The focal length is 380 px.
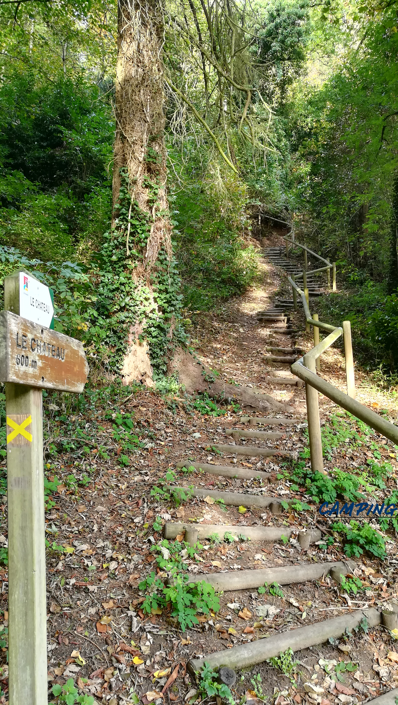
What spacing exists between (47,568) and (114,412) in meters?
2.20

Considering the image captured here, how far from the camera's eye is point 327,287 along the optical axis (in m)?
12.6

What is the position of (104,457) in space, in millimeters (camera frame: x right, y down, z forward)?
(-991, 1099, 4020)

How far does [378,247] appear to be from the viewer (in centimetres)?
1069

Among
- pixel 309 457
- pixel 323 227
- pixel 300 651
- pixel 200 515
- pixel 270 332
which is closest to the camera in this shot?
pixel 300 651

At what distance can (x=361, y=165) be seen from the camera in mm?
9703

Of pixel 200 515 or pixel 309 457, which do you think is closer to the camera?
pixel 200 515

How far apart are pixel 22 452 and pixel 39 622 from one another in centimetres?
62

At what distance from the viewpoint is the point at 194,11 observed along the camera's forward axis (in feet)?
18.8

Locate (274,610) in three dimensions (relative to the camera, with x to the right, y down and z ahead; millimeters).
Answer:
(494, 1693, 2520)

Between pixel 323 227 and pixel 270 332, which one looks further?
pixel 323 227

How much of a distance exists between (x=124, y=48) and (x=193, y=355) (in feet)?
15.2

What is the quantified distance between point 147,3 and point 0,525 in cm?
672

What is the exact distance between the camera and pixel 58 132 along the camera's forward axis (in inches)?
420

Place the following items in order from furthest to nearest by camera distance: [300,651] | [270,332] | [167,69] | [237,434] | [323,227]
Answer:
[323,227] > [270,332] > [167,69] > [237,434] > [300,651]

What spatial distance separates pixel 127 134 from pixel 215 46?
2040 mm

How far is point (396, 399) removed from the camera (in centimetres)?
600

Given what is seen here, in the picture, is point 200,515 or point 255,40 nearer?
point 200,515

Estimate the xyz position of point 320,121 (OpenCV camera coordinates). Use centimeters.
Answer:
(514, -975, 1625)

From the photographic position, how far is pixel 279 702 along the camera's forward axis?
2.02 metres

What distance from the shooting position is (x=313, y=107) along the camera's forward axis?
1622cm

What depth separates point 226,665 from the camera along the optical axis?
82.0 inches

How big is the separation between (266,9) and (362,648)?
2364 centimetres
